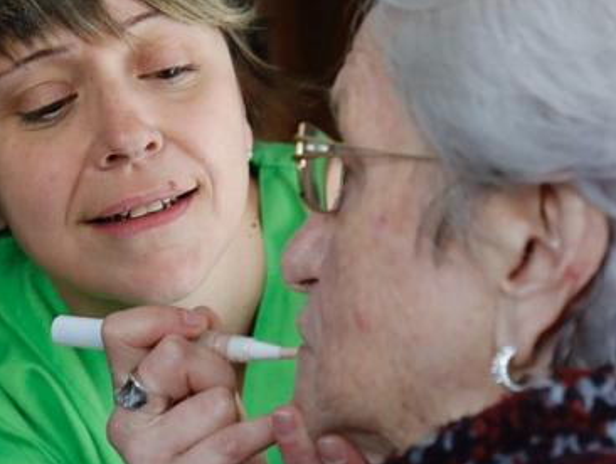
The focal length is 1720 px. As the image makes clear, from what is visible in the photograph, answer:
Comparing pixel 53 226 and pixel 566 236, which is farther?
pixel 53 226

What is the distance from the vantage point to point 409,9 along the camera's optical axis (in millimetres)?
1080

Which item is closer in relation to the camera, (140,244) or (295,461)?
(295,461)

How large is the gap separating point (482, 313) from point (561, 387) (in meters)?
0.09

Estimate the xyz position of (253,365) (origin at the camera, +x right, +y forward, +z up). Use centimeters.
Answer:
(-5, 170, -13)

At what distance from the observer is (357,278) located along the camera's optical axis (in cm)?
111

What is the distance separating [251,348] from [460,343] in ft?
1.05

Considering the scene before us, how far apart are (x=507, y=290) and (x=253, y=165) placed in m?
0.83

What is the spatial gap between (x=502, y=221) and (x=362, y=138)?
118 millimetres

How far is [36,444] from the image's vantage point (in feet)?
5.42

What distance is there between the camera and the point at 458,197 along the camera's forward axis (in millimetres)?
1057

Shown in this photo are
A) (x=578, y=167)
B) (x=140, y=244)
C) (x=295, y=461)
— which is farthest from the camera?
(x=140, y=244)

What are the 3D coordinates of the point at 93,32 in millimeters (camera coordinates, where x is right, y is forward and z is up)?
(-203, 1625, 189)

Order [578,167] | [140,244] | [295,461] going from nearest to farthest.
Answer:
[578,167] → [295,461] → [140,244]

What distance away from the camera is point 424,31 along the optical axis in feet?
3.48

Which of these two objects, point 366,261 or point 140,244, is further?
point 140,244

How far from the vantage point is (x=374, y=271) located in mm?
1102

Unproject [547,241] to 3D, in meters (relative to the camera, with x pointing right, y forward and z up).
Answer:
(0.14, 1.04, -0.01)

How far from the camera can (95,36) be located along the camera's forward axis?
5.33ft

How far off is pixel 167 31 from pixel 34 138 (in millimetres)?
167

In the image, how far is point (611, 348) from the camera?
105 cm

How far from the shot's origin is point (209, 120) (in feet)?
5.41

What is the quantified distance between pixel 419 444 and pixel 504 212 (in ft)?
0.49
